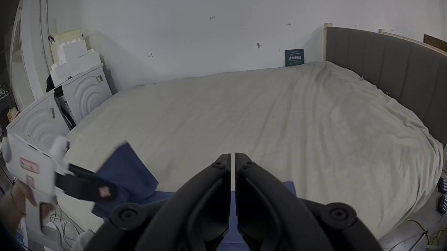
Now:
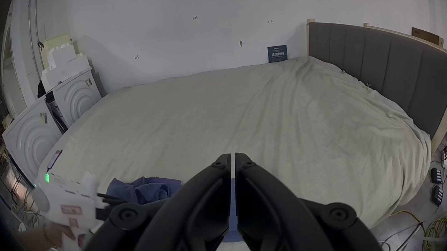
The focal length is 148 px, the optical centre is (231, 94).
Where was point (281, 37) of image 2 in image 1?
[298, 41]
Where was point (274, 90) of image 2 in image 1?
[295, 94]
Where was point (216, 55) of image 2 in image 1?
[233, 56]
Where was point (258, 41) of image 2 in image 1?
[275, 44]
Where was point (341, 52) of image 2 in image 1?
[359, 58]
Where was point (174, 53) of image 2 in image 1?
[190, 53]
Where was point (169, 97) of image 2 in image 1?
[185, 97]
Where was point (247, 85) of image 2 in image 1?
[266, 88]
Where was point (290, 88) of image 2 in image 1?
[311, 93]
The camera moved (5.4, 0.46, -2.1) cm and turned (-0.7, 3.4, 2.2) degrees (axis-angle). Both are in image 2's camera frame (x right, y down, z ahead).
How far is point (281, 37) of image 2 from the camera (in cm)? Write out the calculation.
In image 1: (298, 41)
Lens distortion: too large to triangulate
Depth ≈ 116.9 cm
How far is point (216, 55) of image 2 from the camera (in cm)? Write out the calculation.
In image 1: (233, 56)
Lens distortion: small
Corrected for the turn = (233, 56) rotated by (0.7, -3.4, -2.2) degrees = (223, 54)
Parallax in x = 223 - 216 = 7 px, too small to triangulate
Depth ≈ 122.2 cm
